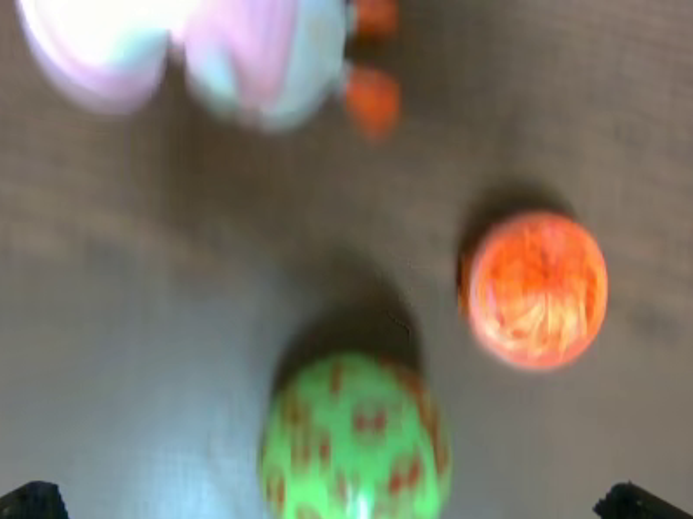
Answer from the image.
(1) Is a 10 centimetres forward movement of the gripper going to undershoot the green numbered ball at (356, 450) with the fingertips? Write 1 for yes and 0 for no.
Solution: 0
(2) Measured directly from the gripper's fingertips, is the orange ball at (533, 272) at most 9.3 centimetres away? Write 1 for yes and 0 for no.
Solution: 0
(3) The green numbered ball at (356, 450) right of jaws? Write 1 for yes and 0 for no.
Solution: 1
(4) From the green numbered ball at (356, 450), which vertical direction in the image leads to the orange ball at (533, 272)? Say up or down.
Solution: up
